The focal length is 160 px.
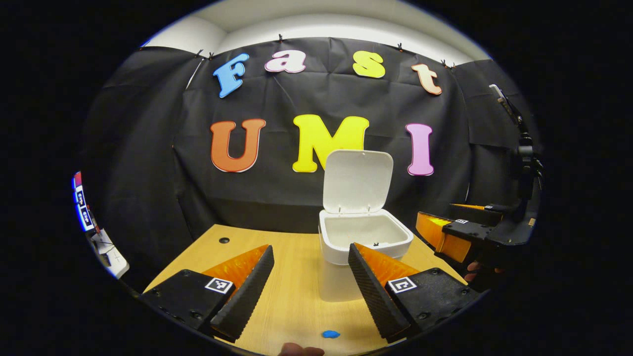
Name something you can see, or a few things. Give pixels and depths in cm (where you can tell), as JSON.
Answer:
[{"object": "monitor", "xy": [81, 210]}, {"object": "wooden desktop", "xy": [292, 296], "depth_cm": 31.7}, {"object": "white garbage bin", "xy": [346, 249]}]

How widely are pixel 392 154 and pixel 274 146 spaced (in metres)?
0.510

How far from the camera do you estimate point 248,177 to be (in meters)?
0.651

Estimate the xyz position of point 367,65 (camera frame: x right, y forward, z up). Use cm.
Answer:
(26.8, 56.9, 66.2)

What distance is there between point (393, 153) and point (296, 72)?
618 mm

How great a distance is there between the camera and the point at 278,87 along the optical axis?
592 mm

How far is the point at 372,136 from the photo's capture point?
0.629 meters

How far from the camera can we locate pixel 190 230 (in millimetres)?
680

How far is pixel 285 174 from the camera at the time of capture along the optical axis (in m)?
0.655

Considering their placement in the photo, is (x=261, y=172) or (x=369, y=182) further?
(x=261, y=172)

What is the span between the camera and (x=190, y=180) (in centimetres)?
64.8

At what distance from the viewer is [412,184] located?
61.8cm

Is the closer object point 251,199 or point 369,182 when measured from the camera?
point 369,182

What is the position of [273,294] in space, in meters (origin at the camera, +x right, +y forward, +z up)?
(-0.115, 0.315, -0.359)

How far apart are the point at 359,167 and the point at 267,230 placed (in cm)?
56.9

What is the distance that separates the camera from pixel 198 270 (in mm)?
328

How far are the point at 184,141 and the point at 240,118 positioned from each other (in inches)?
14.64
